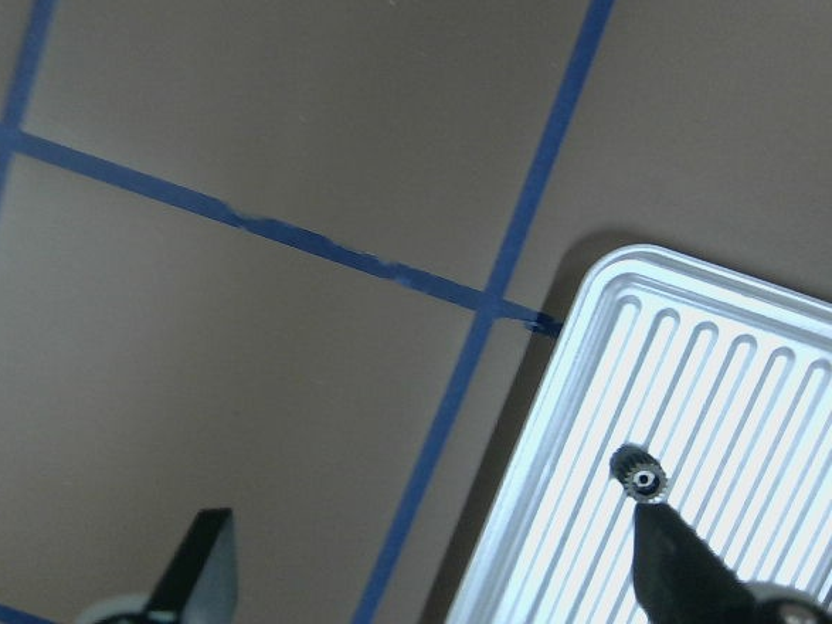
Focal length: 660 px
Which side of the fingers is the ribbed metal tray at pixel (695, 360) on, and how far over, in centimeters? 13.7 centimeters right.
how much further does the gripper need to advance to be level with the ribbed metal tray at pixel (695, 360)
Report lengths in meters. About 0.157 meters.
